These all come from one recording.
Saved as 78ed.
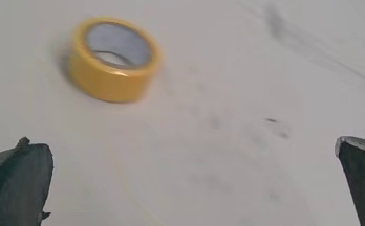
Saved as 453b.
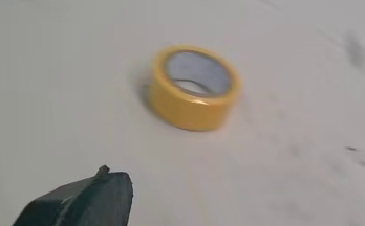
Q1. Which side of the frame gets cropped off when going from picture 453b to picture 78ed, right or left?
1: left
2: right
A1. 1: left

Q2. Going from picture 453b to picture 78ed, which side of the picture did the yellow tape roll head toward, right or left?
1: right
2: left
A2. 2: left

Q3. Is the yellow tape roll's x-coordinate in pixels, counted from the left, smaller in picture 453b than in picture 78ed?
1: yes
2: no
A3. 2: no

